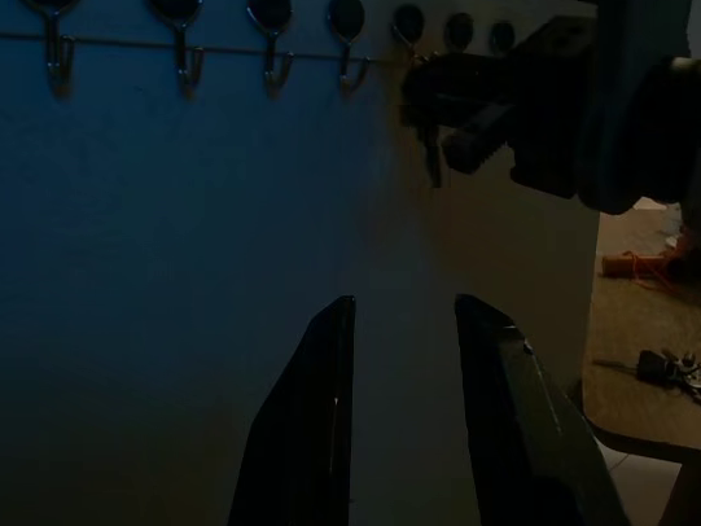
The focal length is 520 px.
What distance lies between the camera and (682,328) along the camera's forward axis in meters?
0.630

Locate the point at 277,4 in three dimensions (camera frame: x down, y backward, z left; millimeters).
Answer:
(-119, -237, 33)

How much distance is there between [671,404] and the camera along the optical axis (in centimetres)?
48.2

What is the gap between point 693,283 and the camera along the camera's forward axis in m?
0.792

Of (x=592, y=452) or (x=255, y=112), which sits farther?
(x=255, y=112)

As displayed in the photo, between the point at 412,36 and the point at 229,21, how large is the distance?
0.378 ft

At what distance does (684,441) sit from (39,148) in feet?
1.684

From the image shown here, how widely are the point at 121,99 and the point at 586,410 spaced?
0.456 meters

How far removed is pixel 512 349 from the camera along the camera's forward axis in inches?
3.24

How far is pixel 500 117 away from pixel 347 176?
0.310 ft

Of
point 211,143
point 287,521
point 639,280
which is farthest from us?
point 639,280

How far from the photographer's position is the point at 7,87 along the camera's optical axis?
0.181 metres

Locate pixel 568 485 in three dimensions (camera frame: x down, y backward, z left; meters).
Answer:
(0.028, -0.064, -0.027)

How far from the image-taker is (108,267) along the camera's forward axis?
0.217 m

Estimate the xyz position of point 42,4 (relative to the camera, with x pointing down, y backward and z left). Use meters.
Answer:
(-0.090, -0.181, 0.107)

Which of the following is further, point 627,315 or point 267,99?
point 627,315

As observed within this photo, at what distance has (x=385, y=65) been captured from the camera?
285 millimetres

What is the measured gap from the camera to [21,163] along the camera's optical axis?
189 millimetres

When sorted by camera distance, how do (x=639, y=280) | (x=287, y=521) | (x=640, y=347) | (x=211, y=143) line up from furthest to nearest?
(x=639, y=280) → (x=640, y=347) → (x=211, y=143) → (x=287, y=521)

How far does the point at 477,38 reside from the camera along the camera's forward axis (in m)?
0.333

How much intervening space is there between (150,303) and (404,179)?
0.158 m

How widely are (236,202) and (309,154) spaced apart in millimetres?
46

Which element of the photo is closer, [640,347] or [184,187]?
[184,187]
